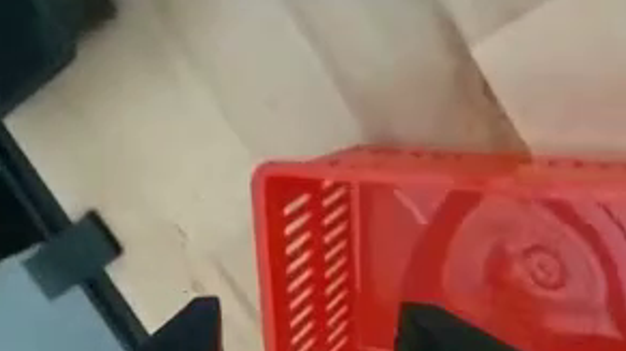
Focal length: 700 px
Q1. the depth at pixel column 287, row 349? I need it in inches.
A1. 10 inches.

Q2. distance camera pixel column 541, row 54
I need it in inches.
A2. 9 inches.

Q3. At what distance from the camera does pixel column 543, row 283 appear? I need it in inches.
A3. 10 inches.

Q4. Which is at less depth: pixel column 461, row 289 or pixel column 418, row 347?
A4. Pixel column 418, row 347.

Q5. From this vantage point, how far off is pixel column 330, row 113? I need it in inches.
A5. 11 inches.

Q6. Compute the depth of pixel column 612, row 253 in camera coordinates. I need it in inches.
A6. 10 inches.

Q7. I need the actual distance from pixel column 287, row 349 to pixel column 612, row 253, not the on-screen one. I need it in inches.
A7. 5 inches.

